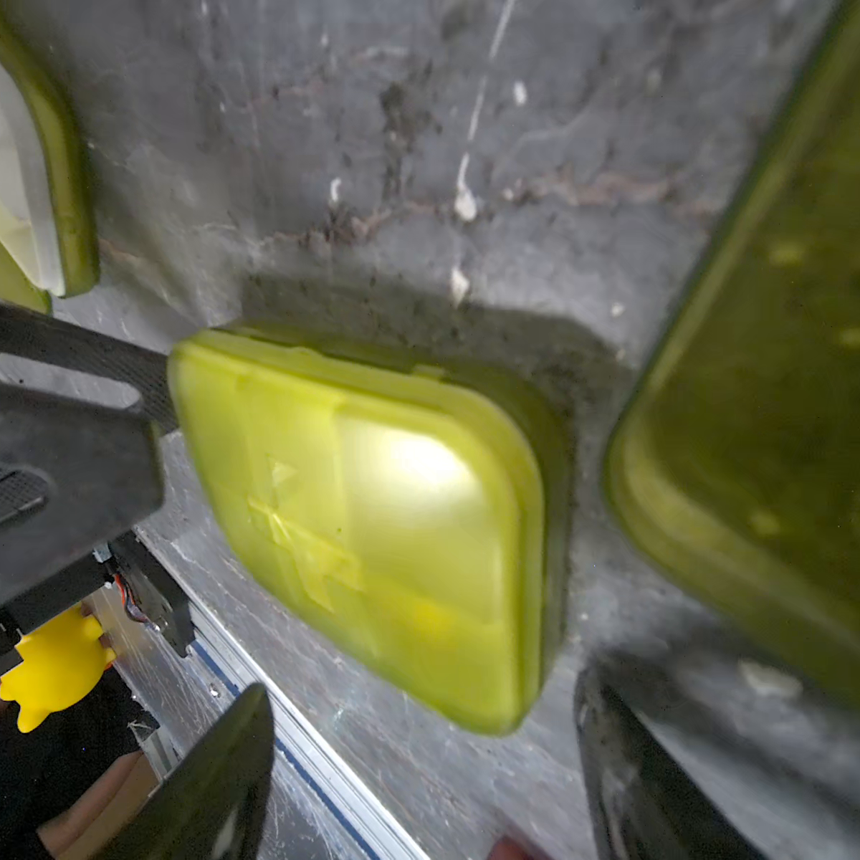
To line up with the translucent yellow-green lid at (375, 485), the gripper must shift left.
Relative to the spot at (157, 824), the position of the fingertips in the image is higher.
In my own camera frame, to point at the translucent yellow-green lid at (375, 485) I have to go up.
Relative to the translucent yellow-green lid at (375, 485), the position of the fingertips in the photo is lower.
